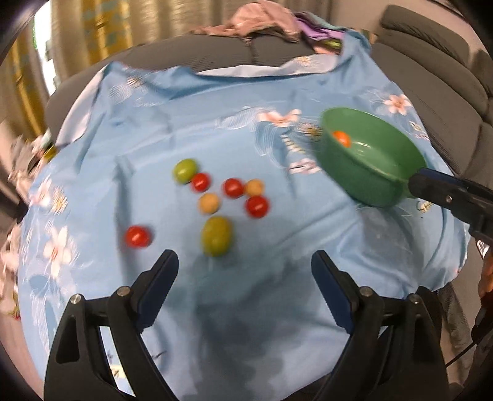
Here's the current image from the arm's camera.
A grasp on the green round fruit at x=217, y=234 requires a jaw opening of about 33 millimeters.
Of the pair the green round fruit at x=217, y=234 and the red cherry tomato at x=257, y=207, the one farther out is the red cherry tomato.
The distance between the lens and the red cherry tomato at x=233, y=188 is 242 millimeters.
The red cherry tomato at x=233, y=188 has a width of 27 millimeters.
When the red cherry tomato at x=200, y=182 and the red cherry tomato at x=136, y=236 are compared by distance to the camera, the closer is the red cherry tomato at x=136, y=236.
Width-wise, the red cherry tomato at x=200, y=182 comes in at 26 millimeters.
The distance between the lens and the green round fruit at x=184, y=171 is 253 millimeters.
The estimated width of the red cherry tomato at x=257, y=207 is 29 millimeters.
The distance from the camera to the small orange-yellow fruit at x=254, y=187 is 239 millimeters.
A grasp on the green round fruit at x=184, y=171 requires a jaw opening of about 39 millimeters.
